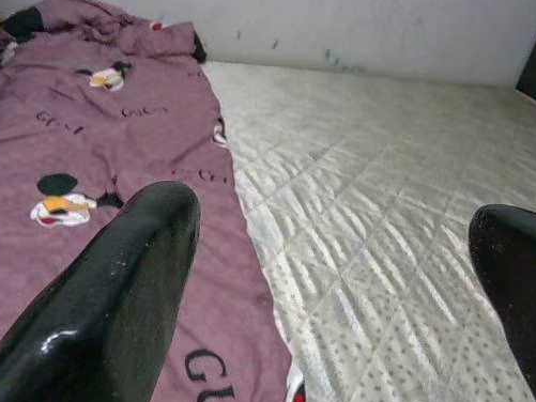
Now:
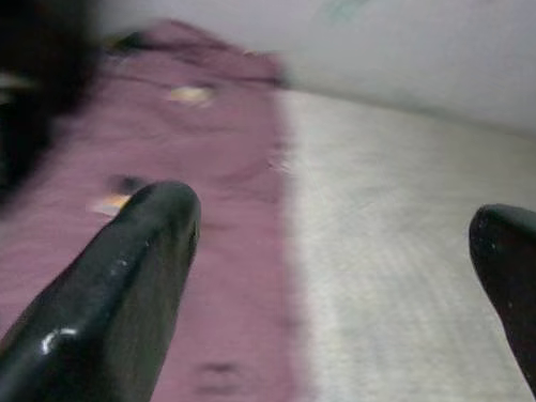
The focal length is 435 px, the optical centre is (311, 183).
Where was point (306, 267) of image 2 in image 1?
[259, 240]
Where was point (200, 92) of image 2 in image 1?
[113, 73]
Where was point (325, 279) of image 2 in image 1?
[280, 248]
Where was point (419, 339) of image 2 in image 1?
[379, 290]
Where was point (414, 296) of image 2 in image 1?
[367, 251]
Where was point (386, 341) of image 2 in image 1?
[348, 298]
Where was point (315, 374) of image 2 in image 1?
[287, 342]
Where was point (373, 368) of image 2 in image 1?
[341, 325]
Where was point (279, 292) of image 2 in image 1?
[237, 269]
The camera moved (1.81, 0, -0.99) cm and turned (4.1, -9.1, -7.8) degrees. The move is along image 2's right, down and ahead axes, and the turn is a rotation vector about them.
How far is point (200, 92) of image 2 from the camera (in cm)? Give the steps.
Match in image 1: (113, 73)
Lens distortion: small
With the camera's turn undone = (113, 73) rotated by (-4.1, 9.1, 7.8) degrees = (207, 91)
Parallax in x = 207 - 200 = 7 px, too small to triangulate
Depth ≈ 106.0 cm
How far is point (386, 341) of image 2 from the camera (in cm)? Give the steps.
Match in image 1: (348, 298)
Lens distortion: small
With the camera's turn undone = (348, 298) rotated by (-4.1, 9.1, 7.8) degrees = (401, 344)
Parallax in x = 401 - 386 = 15 px
Pixels from centre = 401 - 311 = 90 px
Depth = (focal length × move right - pixels from centre × move ahead) / parallax = (435 × 1.81 - 90 × (-0.99)) / 15 = (787.35 - (-89.1)) / 15 = 876.45 / 15 = 58.4 cm
